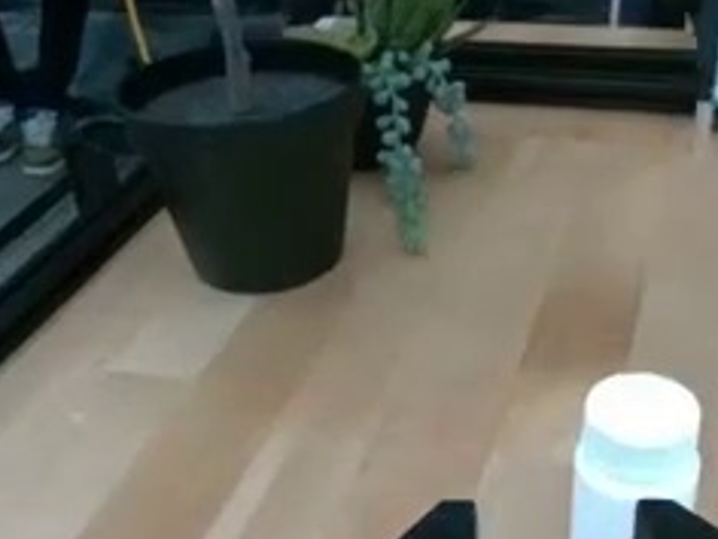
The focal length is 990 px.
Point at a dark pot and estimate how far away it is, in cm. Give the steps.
Pixel: (250, 169)
Edge pixels: (156, 179), (352, 157)
Apparent span = sqrt((352 - 156)**2 + (179 - 157)**2) = 197 px
Real span ~ 9.2 cm
Distance from the camera = focal length * real span / apparent span = 990 * 9.2 / 197 = 46.2 cm
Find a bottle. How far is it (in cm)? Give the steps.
Pixel: (634, 461)
Edge pixels: (576, 481), (694, 491)
Apparent span = sqrt((694 - 576)**2 + (491 - 481)**2) = 118 px
Real span ~ 3.6 cm
Distance from the camera = focal length * real span / apparent span = 990 * 3.6 / 118 = 30.2 cm
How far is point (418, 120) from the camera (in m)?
0.596
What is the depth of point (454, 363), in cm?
44.1
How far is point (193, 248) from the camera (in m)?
0.489
